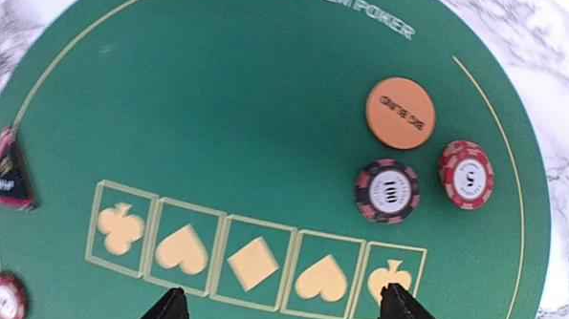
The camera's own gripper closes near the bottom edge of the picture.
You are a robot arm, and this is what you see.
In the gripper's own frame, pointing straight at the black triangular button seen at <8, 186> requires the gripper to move down.
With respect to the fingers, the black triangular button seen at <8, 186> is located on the left.
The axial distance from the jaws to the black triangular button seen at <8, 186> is 9.3 centimeters.
